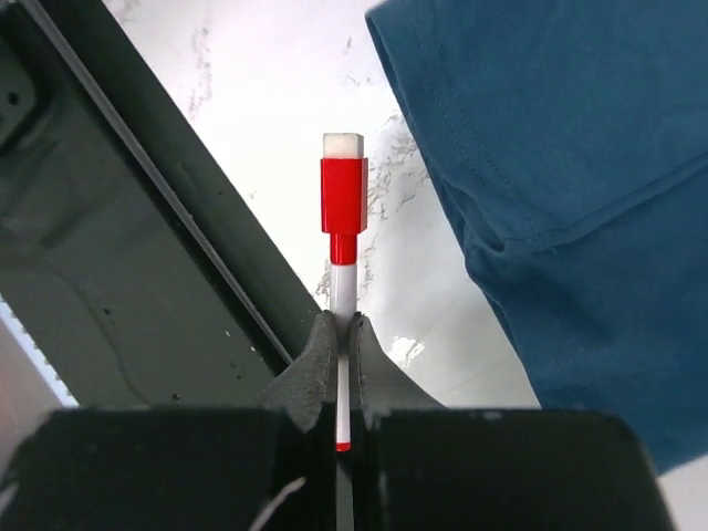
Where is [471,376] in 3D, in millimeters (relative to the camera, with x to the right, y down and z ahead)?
(53, 49, 192)

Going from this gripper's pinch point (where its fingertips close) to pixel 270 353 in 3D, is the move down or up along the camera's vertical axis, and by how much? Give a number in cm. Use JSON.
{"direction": "down", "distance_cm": 2.2}

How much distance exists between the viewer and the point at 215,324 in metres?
0.22

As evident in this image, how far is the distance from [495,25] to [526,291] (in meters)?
0.10

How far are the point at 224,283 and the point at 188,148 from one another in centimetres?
6.8

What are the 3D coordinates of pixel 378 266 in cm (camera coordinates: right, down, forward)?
(1.2, 0.0, 19.4)

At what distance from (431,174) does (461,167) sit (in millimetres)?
15

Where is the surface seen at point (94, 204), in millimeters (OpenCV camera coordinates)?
(-133, -32, 222)

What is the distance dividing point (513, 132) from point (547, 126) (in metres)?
0.01

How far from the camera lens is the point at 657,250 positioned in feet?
0.50

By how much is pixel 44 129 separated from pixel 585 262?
0.26m

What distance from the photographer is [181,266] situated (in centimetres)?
21.6

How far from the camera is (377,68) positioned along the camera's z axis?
179 mm

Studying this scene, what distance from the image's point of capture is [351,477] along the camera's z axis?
2.08 inches

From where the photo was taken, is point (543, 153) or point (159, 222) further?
point (159, 222)

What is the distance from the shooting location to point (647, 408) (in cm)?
15.3

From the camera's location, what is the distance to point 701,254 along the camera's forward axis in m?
0.15

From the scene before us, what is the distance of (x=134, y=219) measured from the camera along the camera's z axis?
218 mm

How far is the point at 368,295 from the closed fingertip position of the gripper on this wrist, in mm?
50

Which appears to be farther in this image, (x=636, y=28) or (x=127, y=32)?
(x=127, y=32)

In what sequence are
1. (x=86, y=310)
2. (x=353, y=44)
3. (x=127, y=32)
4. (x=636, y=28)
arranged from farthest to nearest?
1. (x=86, y=310)
2. (x=127, y=32)
3. (x=353, y=44)
4. (x=636, y=28)

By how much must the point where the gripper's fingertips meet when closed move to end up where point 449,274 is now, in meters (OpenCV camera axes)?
(0.044, -0.017, 0.037)

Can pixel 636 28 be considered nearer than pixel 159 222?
Yes

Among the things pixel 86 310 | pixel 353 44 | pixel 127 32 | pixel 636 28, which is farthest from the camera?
pixel 86 310

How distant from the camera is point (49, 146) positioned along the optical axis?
0.730ft

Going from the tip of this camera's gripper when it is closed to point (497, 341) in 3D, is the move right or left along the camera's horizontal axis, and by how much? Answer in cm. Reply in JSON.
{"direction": "right", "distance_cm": 6.5}
